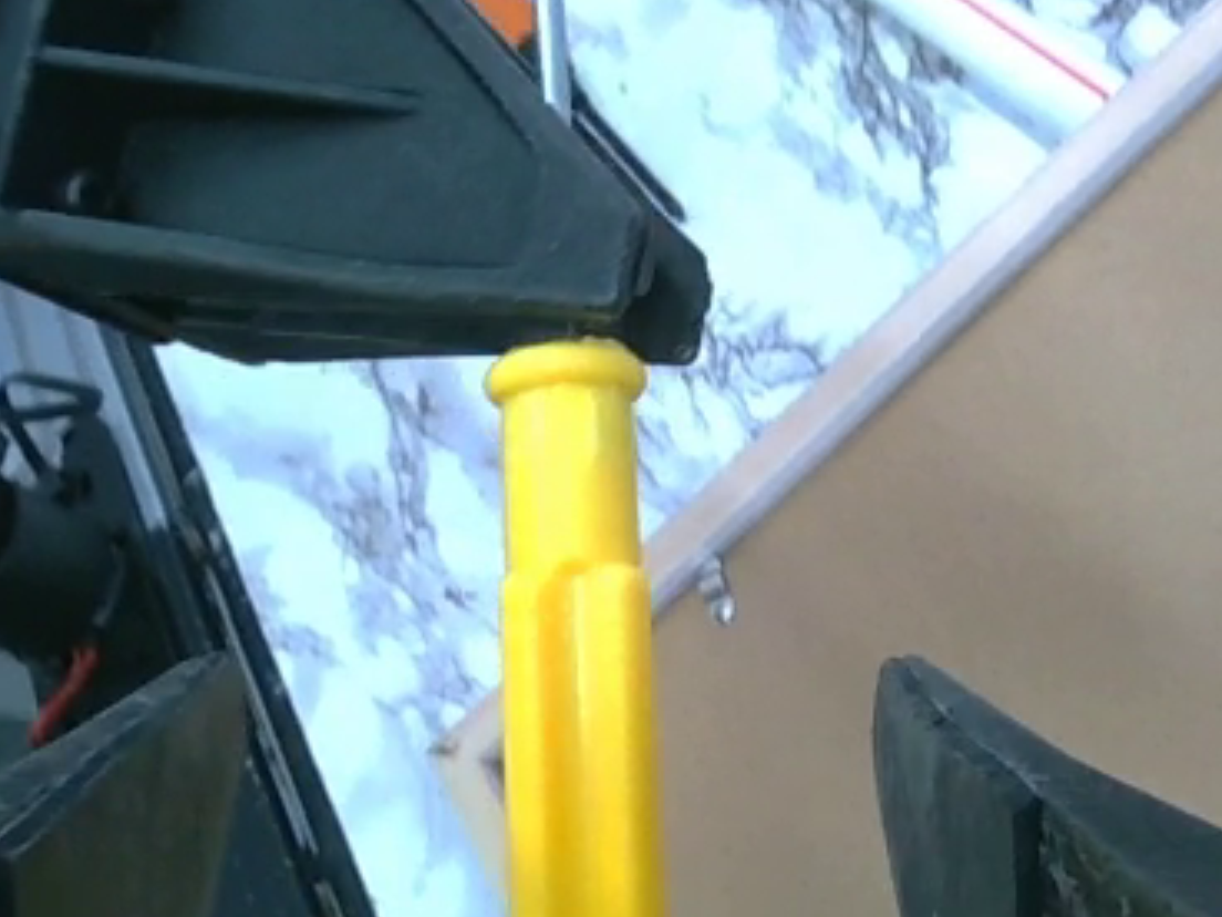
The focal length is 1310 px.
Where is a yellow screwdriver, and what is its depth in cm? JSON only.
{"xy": [579, 715], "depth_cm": 13.4}
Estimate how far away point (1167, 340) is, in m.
0.329
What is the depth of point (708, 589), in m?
0.381
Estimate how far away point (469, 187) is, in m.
0.149
